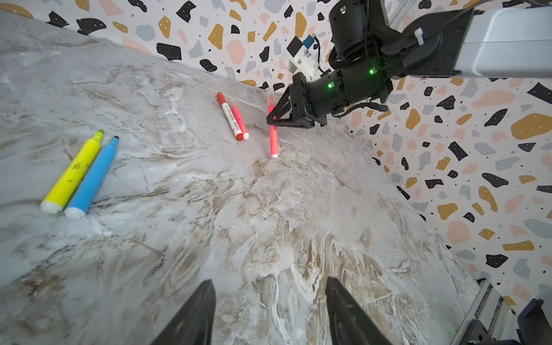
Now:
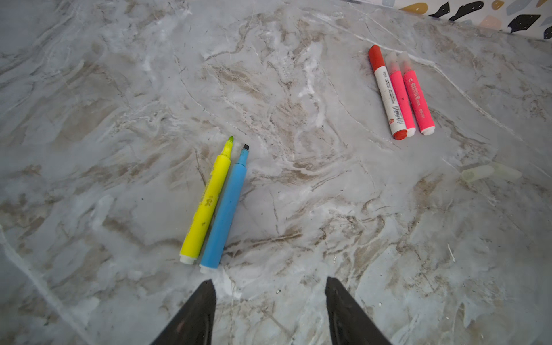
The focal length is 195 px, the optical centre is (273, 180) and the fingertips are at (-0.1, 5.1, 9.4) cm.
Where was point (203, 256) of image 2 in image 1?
[69, 203]
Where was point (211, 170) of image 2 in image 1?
[80, 149]
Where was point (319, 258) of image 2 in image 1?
[184, 204]
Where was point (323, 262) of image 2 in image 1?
[187, 206]
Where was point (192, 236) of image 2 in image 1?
[57, 190]
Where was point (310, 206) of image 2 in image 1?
[176, 175]
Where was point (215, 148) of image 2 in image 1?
[85, 138]
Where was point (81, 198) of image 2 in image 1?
out of view
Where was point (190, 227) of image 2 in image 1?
[55, 184]
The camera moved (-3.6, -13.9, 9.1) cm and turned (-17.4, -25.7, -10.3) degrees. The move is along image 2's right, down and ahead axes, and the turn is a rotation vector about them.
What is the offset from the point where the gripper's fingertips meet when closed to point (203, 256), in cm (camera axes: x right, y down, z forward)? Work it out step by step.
In image 1: (69, 203)
Lens distortion: small
With the camera's turn undone = (69, 203) rotated by (17.4, 25.7, 10.3) degrees = (200, 123)
Shift in y = 123 - 256 = -133 px
Pixels from centre = 123 - 180 = -57 px
Depth = (focal length * move down - pixels from centre * move ahead) / shift = (195 * (-13.9) - (-57) * 9.1) / (-133) = (-2710.5 - (-518.7)) / (-133) = -2191.8 / (-133) = 16.5 cm
Right of the camera ≈ -5.9 cm
Down from the camera ≈ 6.0 cm
Offset = (right, down, depth) - fingertips = (-5.9, 6.0, 16.5) - (-0.1, 5.1, 9.4) = (-5.8, 0.9, 7.1) cm
Between the fingers? no
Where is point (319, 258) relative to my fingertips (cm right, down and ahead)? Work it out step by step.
In image 1: (184, 204)
Lens distortion: small
With the camera's turn undone = (184, 204) rotated by (17.4, 25.7, 10.3) degrees = (279, 137)
Shift in y = 137 - 258 = -121 px
Pixels from centre = 137 - 180 = -43 px
Depth = (focal length * move down - pixels from centre * move ahead) / shift = (195 * (-13.9) - (-43) * 9.1) / (-121) = (-2710.5 - (-391.3)) / (-121) = -2319.2 / (-121) = 19.2 cm
Right of the camera ≈ 4.6 cm
Down from the camera ≈ 7.1 cm
Offset = (right, down, depth) - fingertips = (4.6, 7.1, 19.2) - (-0.1, 5.1, 9.4) = (4.7, 2.0, 9.8) cm
Between the fingers? no
